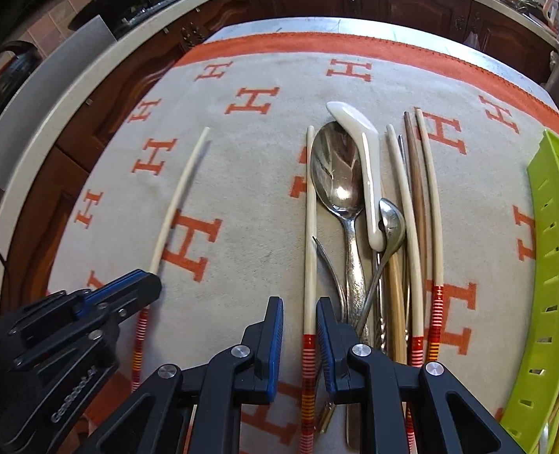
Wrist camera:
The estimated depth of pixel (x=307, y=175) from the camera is 16.0 cm.
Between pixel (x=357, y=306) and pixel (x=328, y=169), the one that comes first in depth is pixel (x=357, y=306).
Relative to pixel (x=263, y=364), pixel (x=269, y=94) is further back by 14.3 cm.
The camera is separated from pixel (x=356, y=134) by 13.9 cm.
